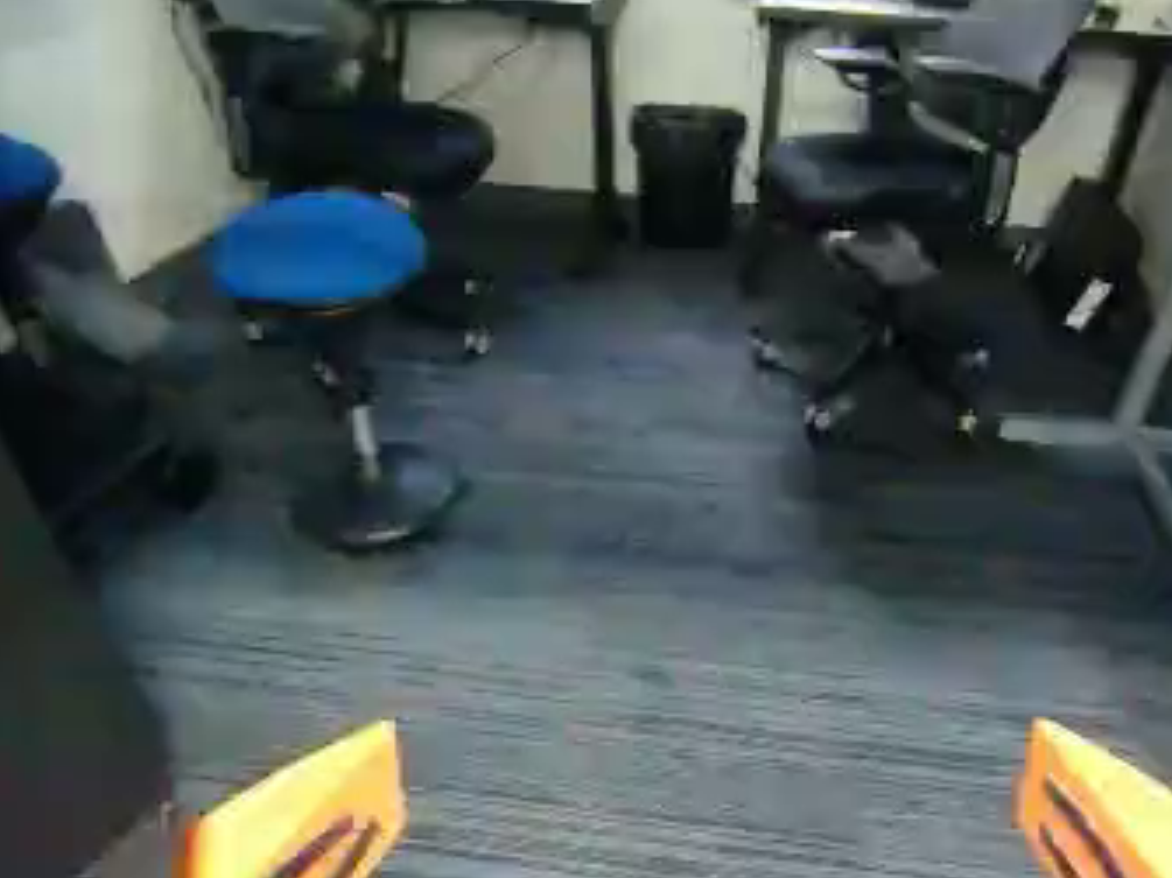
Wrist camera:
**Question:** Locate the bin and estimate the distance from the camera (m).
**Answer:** column 687, row 173, 2.8 m

